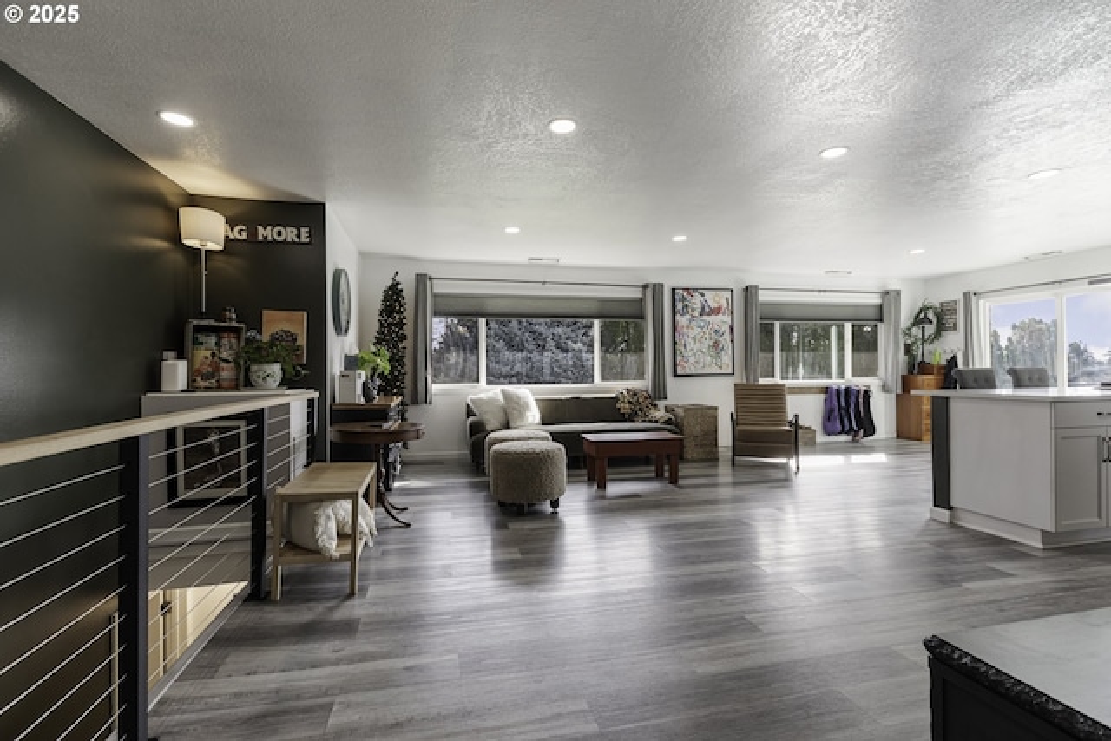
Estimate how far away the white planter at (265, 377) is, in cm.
368.2
